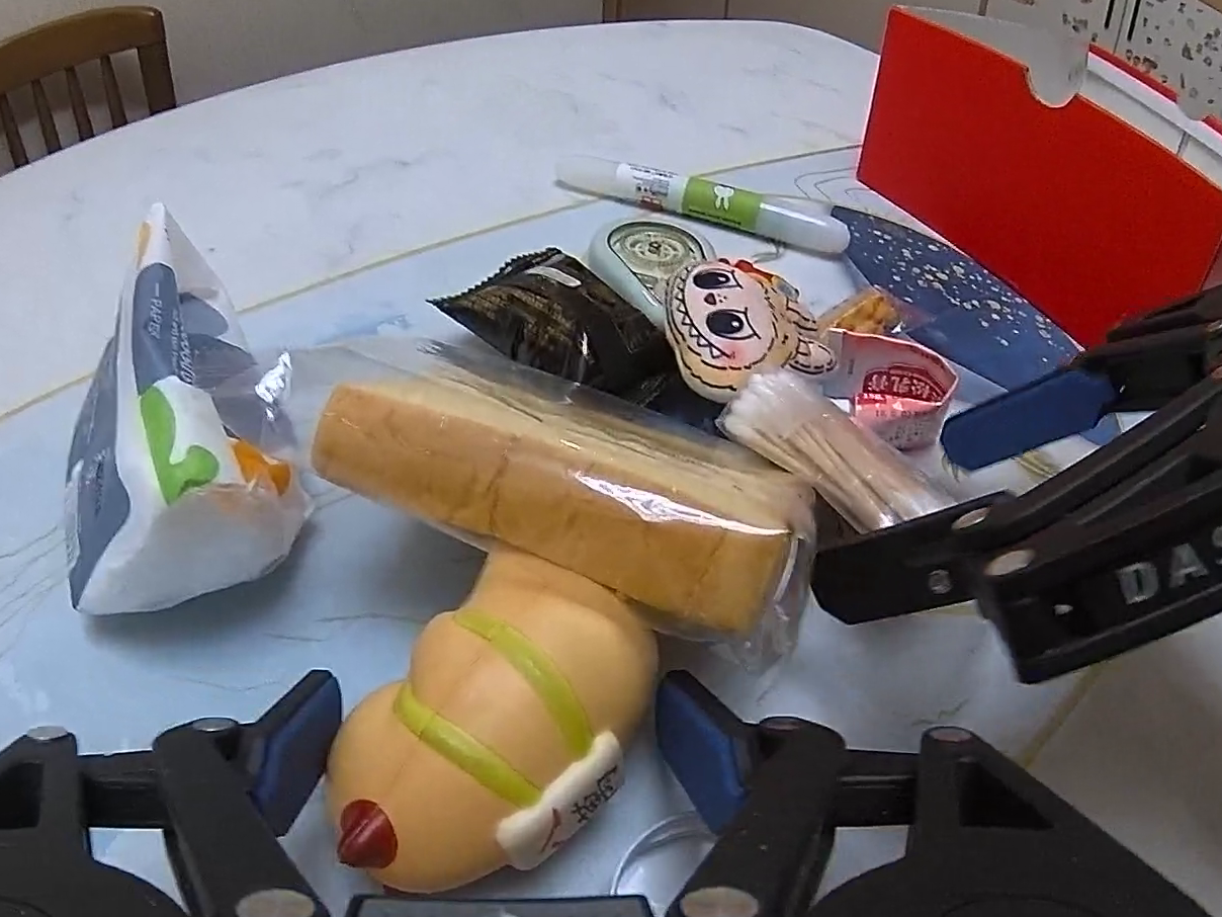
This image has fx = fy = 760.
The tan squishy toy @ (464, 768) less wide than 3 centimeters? No
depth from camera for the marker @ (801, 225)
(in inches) ~12.0 inches
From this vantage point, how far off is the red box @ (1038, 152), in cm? ~25.4 centimeters
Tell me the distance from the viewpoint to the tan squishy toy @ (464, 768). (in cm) ~12.0 centimeters
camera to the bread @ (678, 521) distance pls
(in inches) ~5.2 inches
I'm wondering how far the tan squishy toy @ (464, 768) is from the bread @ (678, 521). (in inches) ~2.2 inches
